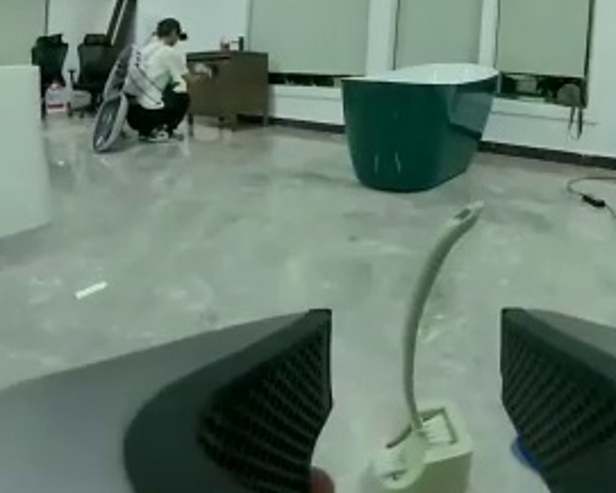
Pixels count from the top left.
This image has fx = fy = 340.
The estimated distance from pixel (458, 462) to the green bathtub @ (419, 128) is 4.0 ft.
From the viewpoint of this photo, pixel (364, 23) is 8.4 ft away.
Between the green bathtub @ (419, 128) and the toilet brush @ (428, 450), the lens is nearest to the toilet brush.
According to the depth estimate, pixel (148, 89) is 7.9 ft from the camera.
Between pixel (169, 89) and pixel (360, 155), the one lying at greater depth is pixel (169, 89).
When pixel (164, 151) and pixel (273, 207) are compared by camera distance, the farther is pixel (164, 151).
